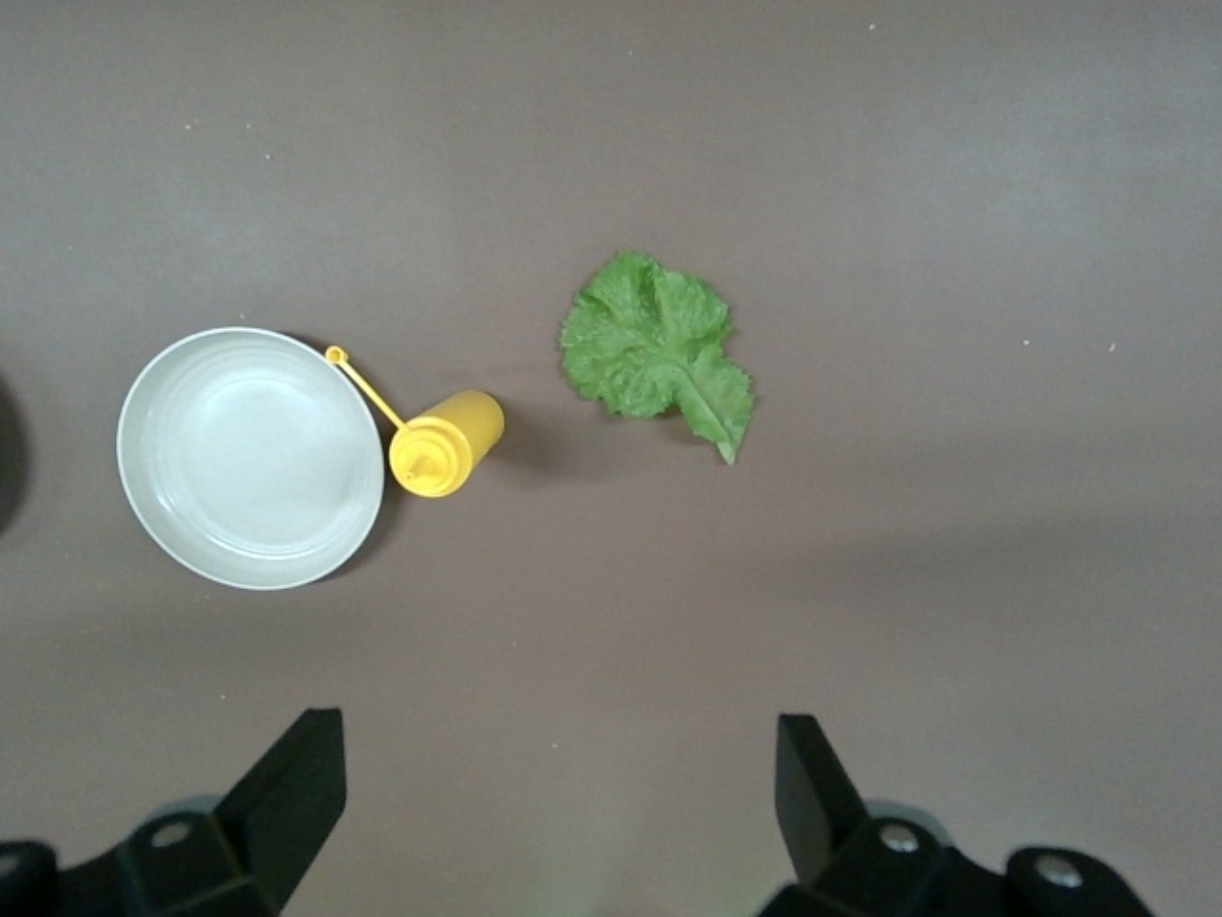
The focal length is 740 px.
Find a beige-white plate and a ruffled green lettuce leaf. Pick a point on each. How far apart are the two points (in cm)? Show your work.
Beige-white plate: pixel (249, 461), depth ≈ 55.9 cm
Ruffled green lettuce leaf: pixel (659, 354), depth ≈ 53.5 cm
Gap in the image plane ≈ 32.0 cm
Depth gap = 55.9 - 53.5 = 2.4 cm
Total distance = √(gap in the image plane² + depth gap²) = √(32.0² + 2.4²) = 32.1 cm
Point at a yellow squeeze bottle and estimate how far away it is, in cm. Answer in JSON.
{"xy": [443, 444], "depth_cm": 40.9}
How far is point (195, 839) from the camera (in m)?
0.10
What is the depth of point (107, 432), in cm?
56.1
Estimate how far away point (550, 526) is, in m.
0.57
